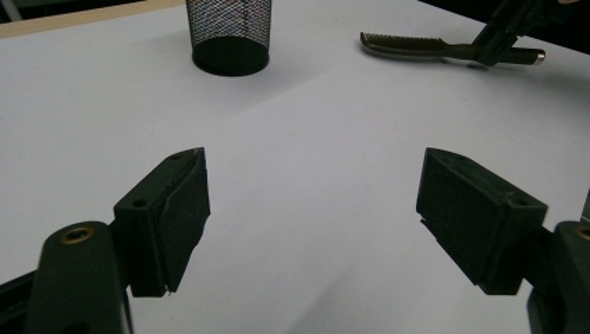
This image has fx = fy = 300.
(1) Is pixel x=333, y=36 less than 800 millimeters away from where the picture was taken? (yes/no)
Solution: Yes
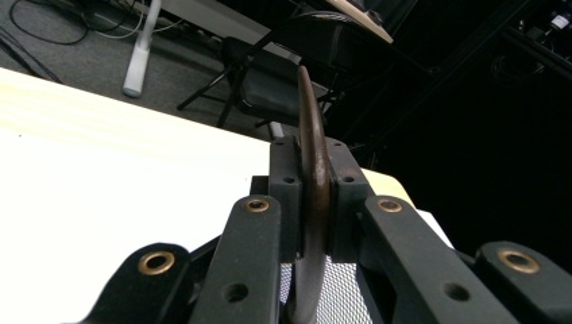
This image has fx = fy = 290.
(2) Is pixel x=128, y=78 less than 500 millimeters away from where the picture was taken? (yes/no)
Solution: No
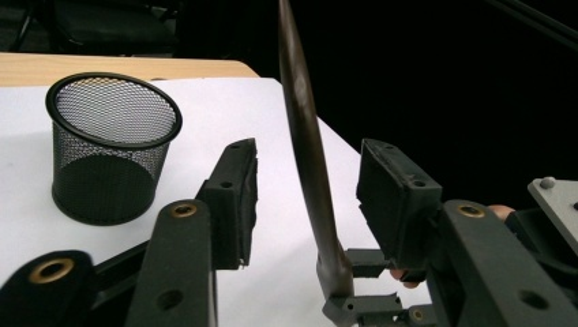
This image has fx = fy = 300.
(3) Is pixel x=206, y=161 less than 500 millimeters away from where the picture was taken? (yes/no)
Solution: Yes
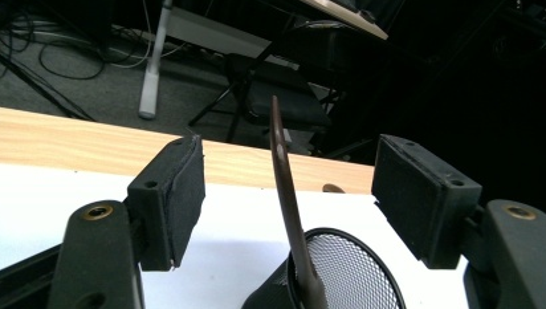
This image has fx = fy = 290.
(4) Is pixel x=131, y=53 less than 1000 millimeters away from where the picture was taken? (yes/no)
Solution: No
